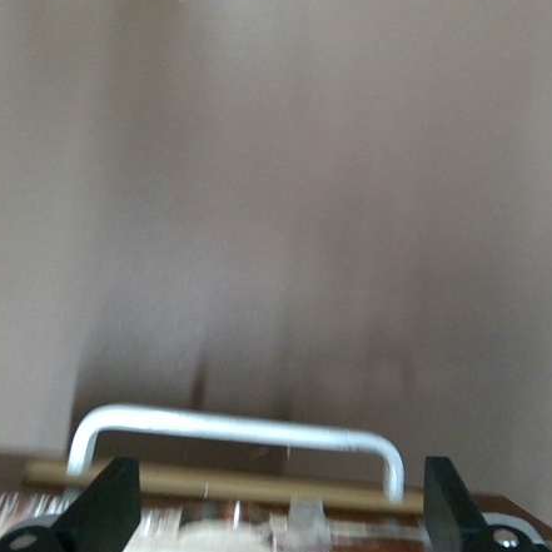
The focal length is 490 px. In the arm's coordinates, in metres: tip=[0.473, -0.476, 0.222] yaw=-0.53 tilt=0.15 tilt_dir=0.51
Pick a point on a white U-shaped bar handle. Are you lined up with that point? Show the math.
White U-shaped bar handle: pixel (118, 417)
Where the gripper would land: (278, 374)
Error right in the picture ≈ -0.096 m
Error up in the picture ≈ -0.009 m
Picture right, in the arm's axes = (cos(yaw), sin(yaw)) = (cos(-0.53), sin(-0.53)) = (0.863, -0.506)
Picture up, in the arm's axes = (-sin(yaw), cos(yaw)) = (0.506, 0.863)
Move = error right × picture right + error up × picture up = -0.096 × (0.863, -0.506) + (-0.009) × (0.506, 0.863) = (-0.087, 0.041) m
New position = tip + move = (0.473, -0.476) + (-0.087, 0.041) = (0.386, -0.435) m
Distance to move = √((-0.087)² + 0.041²) = 0.096 m
Lined up (within 0.02 m)? 0.096 ≥ 0.02, so no
